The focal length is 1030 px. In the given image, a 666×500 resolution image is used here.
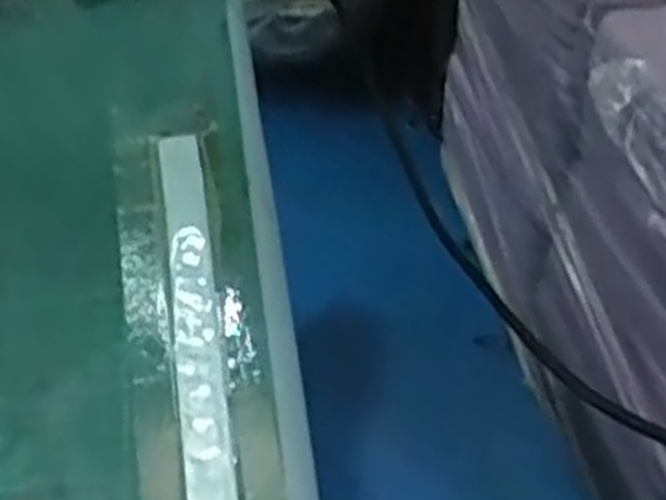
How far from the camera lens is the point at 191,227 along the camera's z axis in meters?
0.472

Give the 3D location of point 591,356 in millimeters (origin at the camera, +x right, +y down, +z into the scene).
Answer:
(278, 115, 1095)

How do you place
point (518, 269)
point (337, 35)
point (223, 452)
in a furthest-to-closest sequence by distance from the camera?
point (337, 35) → point (518, 269) → point (223, 452)

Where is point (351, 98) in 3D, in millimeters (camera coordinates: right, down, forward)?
(29, -242, 1655)

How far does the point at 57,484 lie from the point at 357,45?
4.125 ft

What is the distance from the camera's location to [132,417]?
41.4 centimetres

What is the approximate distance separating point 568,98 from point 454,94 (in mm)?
345

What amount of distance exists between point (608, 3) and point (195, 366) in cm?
83.9

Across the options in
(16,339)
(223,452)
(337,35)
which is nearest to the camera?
(223,452)

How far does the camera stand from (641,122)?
3.198 feet

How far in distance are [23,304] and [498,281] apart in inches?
38.36

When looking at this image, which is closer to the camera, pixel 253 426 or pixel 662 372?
pixel 253 426

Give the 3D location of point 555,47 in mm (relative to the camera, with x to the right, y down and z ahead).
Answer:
(246, -224, 1139)

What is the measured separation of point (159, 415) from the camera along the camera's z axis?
0.411 metres

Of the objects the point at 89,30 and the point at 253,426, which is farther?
the point at 89,30

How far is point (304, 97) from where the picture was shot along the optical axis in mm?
1675

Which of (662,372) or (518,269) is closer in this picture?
(662,372)

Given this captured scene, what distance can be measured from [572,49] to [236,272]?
0.737 m

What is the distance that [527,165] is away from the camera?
3.977ft

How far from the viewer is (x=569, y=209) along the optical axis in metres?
1.126

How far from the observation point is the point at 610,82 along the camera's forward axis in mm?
1027

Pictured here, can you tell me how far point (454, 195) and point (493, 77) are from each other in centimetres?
22.8

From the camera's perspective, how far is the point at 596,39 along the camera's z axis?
103.2 centimetres
